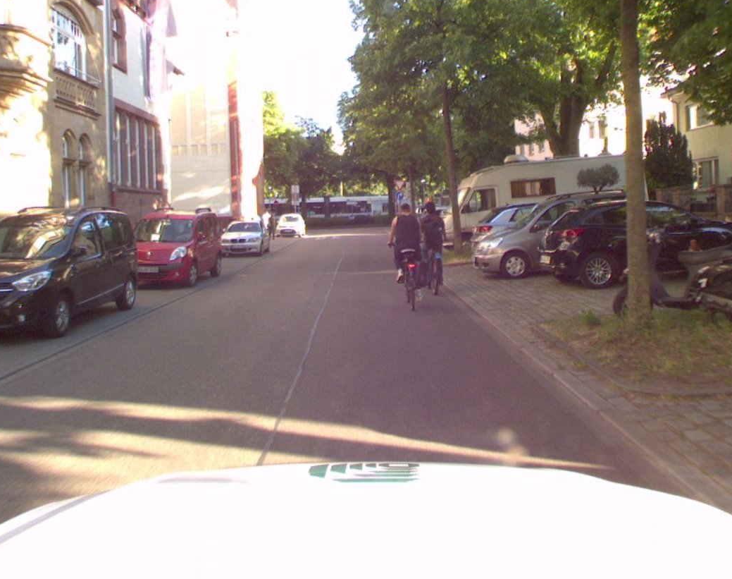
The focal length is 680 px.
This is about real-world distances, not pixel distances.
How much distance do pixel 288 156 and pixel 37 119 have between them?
1685 inches

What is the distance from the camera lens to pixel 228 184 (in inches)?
1714

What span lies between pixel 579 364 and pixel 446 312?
4.29 m

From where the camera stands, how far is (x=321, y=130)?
67336 millimetres

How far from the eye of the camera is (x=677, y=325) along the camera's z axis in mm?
7212

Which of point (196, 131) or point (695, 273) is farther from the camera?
point (196, 131)

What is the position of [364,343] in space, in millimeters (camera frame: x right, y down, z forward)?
(-33, 613, 8302)

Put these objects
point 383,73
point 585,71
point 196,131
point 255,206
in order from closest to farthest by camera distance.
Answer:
point 383,73 < point 585,71 < point 196,131 < point 255,206

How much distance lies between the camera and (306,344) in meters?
8.25

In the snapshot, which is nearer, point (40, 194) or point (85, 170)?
point (40, 194)

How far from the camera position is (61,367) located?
763 centimetres

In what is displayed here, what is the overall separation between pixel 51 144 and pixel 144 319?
316 inches

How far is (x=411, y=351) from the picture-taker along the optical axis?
7841 millimetres

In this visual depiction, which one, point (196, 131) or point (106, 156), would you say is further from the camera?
point (196, 131)

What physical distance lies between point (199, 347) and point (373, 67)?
1239 centimetres

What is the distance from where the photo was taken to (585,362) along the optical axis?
6.71 meters

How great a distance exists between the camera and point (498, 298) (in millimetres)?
12004

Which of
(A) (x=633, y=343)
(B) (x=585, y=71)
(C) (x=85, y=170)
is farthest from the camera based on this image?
(B) (x=585, y=71)

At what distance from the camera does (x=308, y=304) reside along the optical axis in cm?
1203

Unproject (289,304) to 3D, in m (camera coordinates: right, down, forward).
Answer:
(-1.35, 0.22, 12.02)

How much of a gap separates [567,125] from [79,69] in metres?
20.1

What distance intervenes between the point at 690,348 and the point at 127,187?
19.8 metres

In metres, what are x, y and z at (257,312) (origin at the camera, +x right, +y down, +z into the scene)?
(-1.76, 0.34, 11.11)
